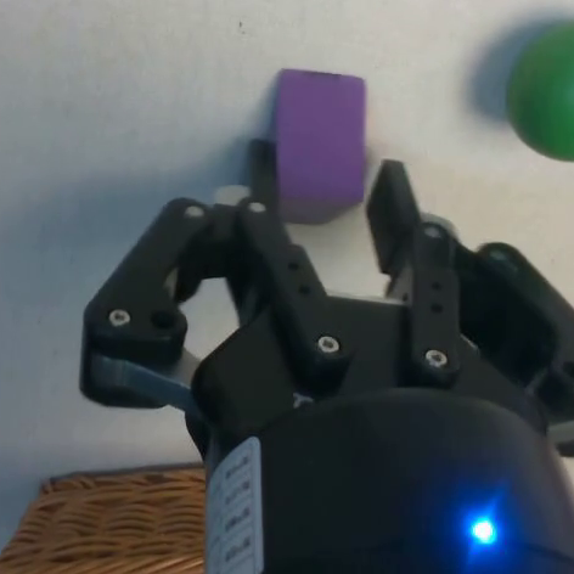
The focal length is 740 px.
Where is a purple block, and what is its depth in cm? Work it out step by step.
Location: (321, 106)
Opposite edges: (277, 146), (364, 146)
Span in pixels = 364 - 277 = 87 px
Physical span ≈ 2.8 cm
Depth = focal length · physical span / span in pixels = 740 · 2.8 / 87 = 23.8 cm
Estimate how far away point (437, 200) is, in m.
0.271
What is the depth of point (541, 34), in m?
0.233
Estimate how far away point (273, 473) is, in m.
0.112
